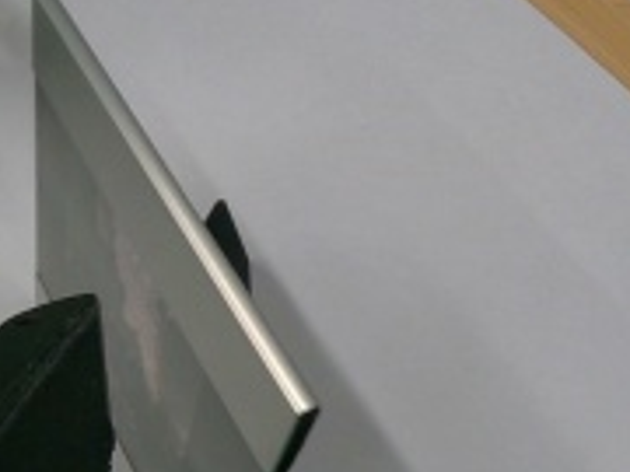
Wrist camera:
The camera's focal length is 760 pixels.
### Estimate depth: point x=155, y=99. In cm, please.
I'd say 42.3 cm.

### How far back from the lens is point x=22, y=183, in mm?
Its depth is about 383 mm.

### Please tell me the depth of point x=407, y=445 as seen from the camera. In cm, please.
31.0 cm, roughly.

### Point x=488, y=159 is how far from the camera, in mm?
It's about 411 mm away.

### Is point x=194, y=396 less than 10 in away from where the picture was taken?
yes

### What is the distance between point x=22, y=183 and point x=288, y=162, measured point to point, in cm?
Best guess: 13.4 cm.

